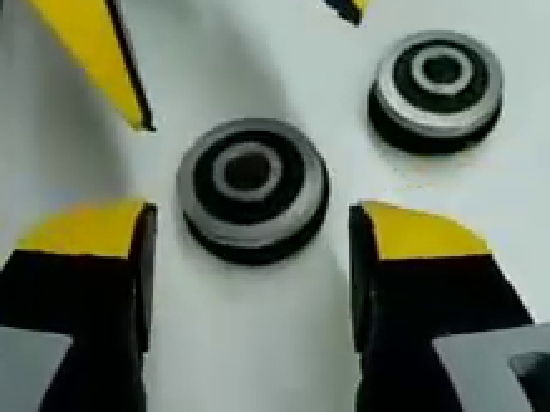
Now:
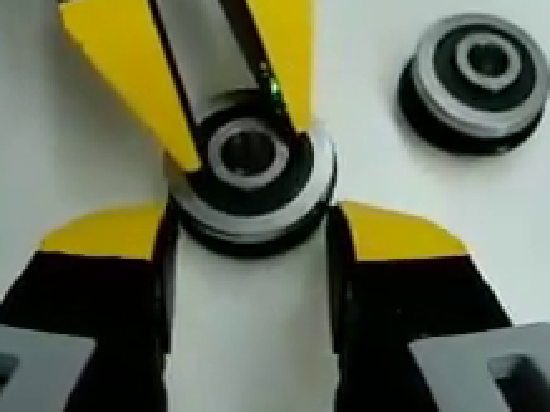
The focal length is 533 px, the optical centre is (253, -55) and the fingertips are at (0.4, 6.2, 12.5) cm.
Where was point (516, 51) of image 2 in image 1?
[468, 60]
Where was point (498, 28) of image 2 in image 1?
[451, 41]
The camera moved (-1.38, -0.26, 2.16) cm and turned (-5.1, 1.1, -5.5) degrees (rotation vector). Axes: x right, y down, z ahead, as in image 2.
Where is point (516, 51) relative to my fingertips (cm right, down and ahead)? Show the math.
Same point in image 1: (468, 60)
Lens distortion: too large to triangulate
Estimated depth: about 13.9 cm
Right of the camera: about 7.6 cm
Down from the camera: about 3.1 cm
From the fingertips = (right, down, depth) - fingertips = (7.6, 3.1, 13.9) - (0.4, 6.2, 12.5) = (7.2, -3.1, 1.4) cm
Is that point where the fingertips would close? no
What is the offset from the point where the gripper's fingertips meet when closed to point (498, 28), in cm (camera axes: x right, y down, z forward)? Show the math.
Same point in image 1: (451, 41)
Lens distortion: too large to triangulate
Estimated depth: about 14.6 cm
Right of the camera: about 7.3 cm
Down from the camera: about 2.5 cm
From the fingertips = (right, down, depth) - fingertips = (7.3, 2.5, 14.6) - (0.4, 6.2, 12.5) = (6.9, -3.7, 2.1) cm
Is that point where the fingertips would close? no
